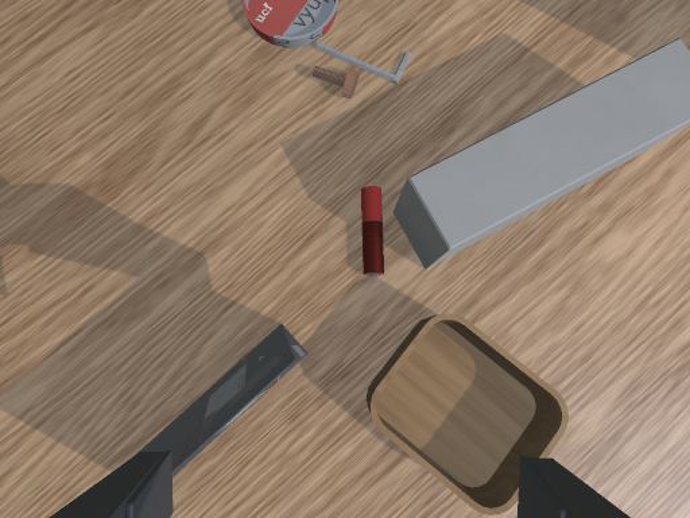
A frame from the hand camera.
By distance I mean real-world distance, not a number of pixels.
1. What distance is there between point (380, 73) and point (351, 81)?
1 inch.
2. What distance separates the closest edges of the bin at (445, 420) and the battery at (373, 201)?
1 inch.
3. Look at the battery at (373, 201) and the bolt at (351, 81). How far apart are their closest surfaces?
2 inches.
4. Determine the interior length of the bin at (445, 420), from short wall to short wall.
3 inches.
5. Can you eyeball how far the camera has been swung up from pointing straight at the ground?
10°.
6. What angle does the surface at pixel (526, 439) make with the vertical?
2°.
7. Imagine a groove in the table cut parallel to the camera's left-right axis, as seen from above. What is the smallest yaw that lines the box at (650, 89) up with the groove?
28°.
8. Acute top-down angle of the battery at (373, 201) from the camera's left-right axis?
89°.
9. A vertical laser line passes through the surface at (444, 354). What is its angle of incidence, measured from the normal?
0°.
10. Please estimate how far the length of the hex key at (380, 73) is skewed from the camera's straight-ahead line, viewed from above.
68°.
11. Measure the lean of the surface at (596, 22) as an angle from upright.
90°.
